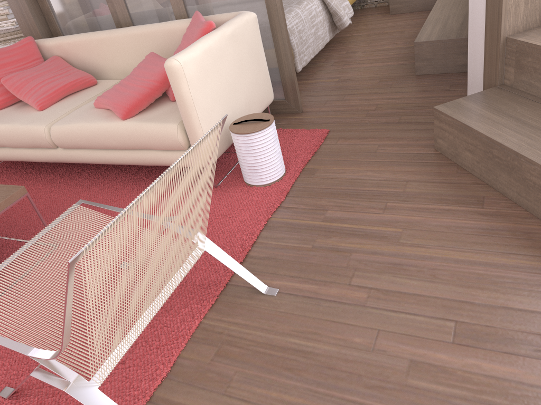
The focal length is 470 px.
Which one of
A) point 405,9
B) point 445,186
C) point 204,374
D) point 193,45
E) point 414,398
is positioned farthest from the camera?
point 405,9

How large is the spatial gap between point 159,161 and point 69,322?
5.01 feet

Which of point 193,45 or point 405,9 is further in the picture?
point 405,9

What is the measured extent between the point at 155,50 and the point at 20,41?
114cm

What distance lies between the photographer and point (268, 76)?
2.97 m

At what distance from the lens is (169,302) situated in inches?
74.7

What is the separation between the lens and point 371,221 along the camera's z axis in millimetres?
2078

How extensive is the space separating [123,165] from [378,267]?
196 cm

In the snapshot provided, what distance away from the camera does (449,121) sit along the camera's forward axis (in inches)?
88.6

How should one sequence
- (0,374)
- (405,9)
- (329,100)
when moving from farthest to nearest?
(405,9) → (329,100) → (0,374)

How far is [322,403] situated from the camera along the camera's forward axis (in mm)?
1396

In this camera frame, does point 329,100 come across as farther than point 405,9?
No

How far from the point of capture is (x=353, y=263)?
6.14ft

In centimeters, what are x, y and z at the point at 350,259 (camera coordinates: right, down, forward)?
(32, 23, 190)

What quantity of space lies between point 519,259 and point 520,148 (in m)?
0.47

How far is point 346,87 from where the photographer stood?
347cm

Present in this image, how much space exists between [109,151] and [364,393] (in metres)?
2.00

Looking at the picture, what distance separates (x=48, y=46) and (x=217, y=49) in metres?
1.79

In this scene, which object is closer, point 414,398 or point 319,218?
point 414,398

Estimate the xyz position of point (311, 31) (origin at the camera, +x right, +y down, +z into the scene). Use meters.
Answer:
(0.34, -1.42, 3.88)

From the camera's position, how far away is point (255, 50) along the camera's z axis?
110 inches

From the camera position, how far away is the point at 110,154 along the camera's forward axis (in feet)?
8.92

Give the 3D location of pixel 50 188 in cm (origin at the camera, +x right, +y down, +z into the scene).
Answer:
(-144, -9, 306)
